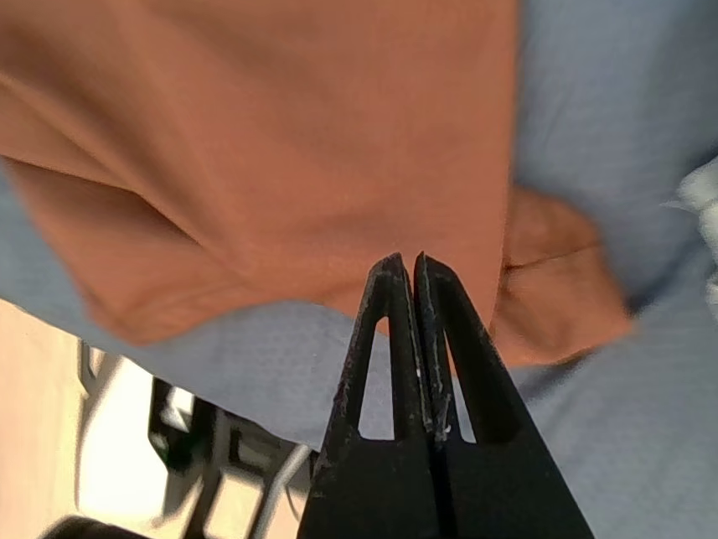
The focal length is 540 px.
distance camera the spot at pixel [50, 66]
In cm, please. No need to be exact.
24 centimeters.
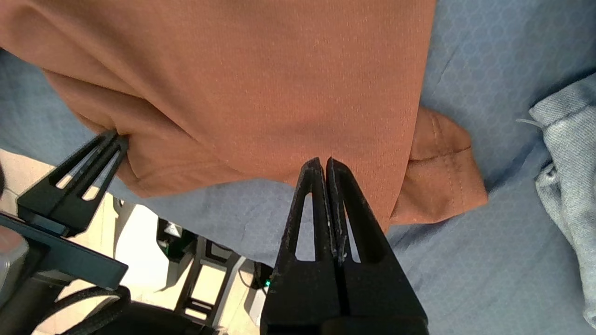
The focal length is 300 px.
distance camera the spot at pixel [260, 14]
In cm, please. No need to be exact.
16 centimeters.
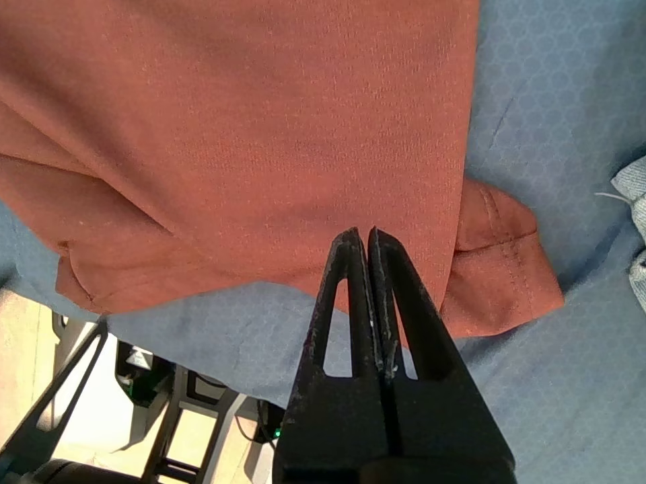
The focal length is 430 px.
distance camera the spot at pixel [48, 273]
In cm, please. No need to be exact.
27 centimeters.
